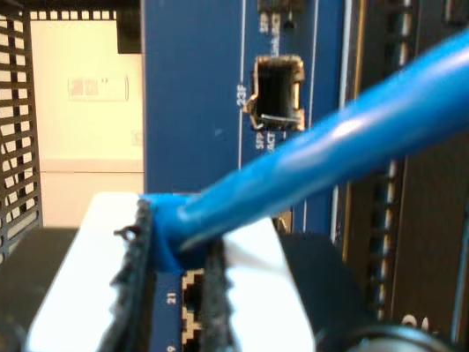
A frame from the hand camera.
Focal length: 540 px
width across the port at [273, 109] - 1.1 centimetres
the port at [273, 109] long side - 1.6 centimetres
